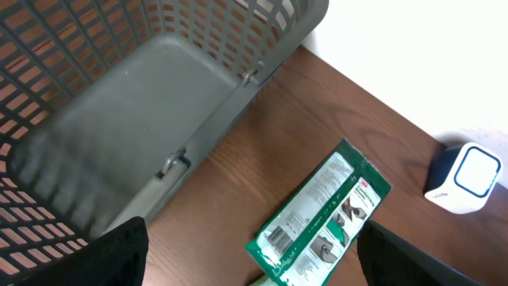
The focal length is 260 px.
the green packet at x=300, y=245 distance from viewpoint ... 425 mm
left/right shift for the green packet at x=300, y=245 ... 74 mm to the right
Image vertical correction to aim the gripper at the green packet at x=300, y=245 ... Down
